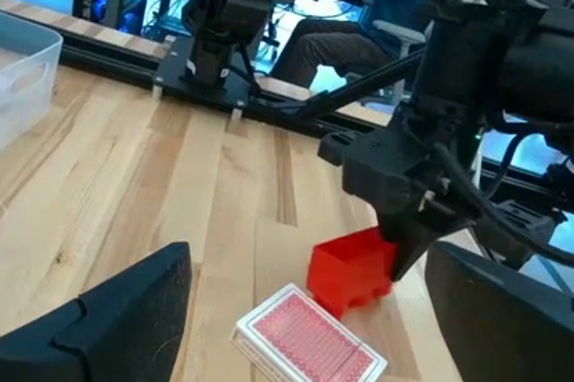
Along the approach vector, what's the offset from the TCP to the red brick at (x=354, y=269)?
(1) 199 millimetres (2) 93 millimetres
(1) 199 millimetres
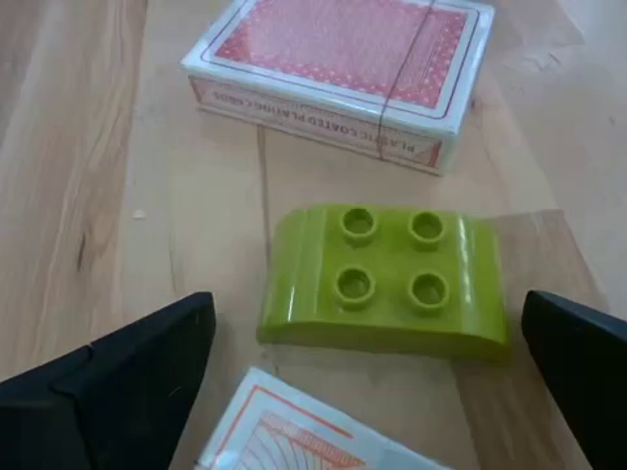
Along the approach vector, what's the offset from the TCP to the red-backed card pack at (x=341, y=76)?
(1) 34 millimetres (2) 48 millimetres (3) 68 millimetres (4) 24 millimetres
(2) 48 millimetres
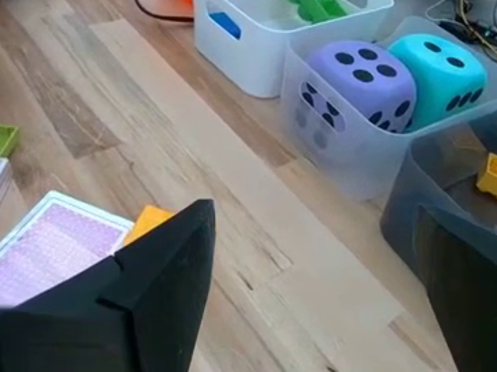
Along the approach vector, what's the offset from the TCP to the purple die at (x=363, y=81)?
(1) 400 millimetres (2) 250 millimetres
(2) 250 millimetres
